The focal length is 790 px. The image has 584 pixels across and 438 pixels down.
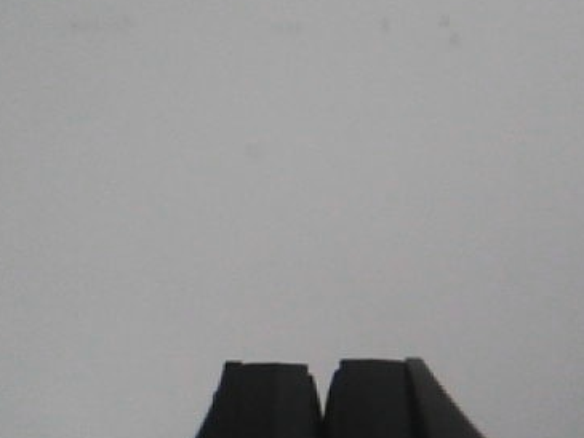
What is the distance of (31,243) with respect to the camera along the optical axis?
2.697 ft

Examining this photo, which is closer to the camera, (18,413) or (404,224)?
(404,224)

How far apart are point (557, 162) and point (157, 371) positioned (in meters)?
0.456

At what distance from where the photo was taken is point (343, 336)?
2.658ft

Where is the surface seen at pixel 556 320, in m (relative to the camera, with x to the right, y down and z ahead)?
(0.261, 0.101, 0.778)

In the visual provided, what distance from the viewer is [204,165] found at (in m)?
0.793

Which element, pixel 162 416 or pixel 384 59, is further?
pixel 162 416

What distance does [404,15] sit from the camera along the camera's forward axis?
0.755m

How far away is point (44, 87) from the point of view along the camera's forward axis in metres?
0.802

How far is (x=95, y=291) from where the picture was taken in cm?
81.7

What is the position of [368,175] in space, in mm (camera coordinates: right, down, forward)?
(76, -43, 776)

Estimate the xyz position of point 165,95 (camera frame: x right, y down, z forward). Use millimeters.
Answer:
(-125, -123, 788)

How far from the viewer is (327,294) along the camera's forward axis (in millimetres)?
798

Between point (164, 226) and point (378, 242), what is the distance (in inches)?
8.53

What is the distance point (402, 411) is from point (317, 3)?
2.308ft

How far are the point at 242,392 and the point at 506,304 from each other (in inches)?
28.39

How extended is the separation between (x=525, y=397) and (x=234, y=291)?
310 millimetres

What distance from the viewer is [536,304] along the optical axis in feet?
2.553

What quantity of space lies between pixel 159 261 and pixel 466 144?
32.8cm

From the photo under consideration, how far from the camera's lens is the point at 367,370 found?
10.8 cm
